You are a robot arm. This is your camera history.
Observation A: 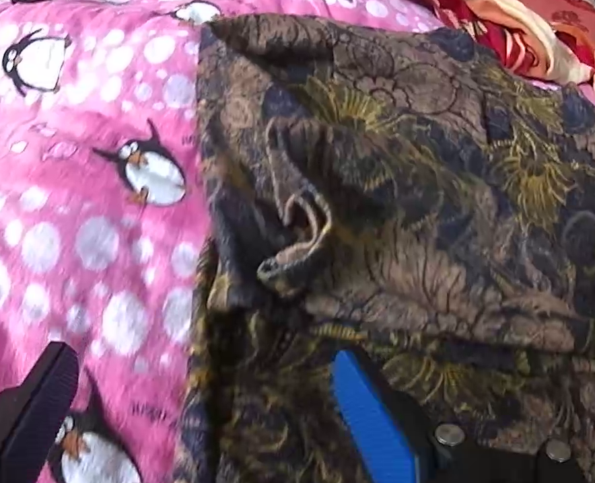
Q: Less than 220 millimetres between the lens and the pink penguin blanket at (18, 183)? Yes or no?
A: Yes
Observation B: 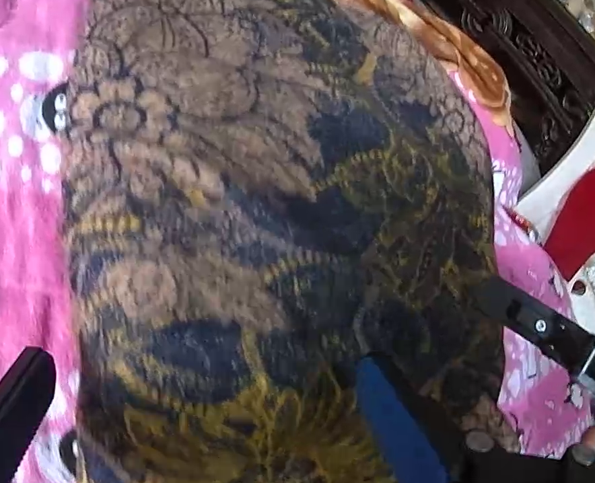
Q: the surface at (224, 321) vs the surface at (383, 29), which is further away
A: Of the pair the surface at (224, 321) and the surface at (383, 29), the one farther out is the surface at (383, 29).
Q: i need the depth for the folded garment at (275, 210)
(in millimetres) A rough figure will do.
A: The estimated depth of the folded garment at (275, 210) from the camera is 130 millimetres.
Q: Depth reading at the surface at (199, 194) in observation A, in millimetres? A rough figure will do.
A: The estimated depth of the surface at (199, 194) in observation A from the camera is 193 millimetres.
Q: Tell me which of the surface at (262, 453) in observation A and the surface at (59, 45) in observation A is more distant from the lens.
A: Comparing how far the surface at (262, 453) in observation A and the surface at (59, 45) in observation A are from the camera, the farther is the surface at (59, 45) in observation A.
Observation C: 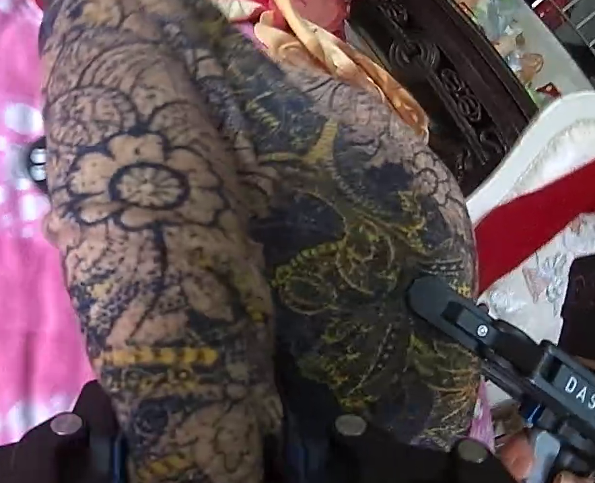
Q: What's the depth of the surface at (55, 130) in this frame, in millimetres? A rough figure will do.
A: In this image, the depth of the surface at (55, 130) is roughly 98 millimetres.
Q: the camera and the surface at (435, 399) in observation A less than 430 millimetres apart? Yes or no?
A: Yes
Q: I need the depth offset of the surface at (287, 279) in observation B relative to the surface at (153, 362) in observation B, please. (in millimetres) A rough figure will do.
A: From the camera, the surface at (287, 279) in observation B is more distant than the surface at (153, 362) in observation B by 24 millimetres.
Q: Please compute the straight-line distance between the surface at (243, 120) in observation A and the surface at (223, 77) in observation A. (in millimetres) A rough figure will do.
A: The Euclidean distance from the surface at (243, 120) in observation A to the surface at (223, 77) in observation A measures 24 millimetres.
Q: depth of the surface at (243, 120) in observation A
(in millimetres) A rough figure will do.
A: The surface at (243, 120) in observation A has a depth from the camera of 191 millimetres.
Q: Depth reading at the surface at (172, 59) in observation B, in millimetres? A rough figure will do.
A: In camera coordinates, the surface at (172, 59) in observation B has a depth of 129 millimetres.
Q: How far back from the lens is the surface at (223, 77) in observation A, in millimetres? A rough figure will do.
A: Along the camera's viewing axis, the surface at (223, 77) in observation A is 190 millimetres out.
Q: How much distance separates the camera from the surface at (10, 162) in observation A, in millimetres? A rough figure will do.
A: Along the camera's viewing axis, the surface at (10, 162) in observation A is 165 millimetres out.
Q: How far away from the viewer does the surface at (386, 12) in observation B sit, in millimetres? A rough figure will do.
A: The distance between the lens and the surface at (386, 12) in observation B is 326 millimetres.
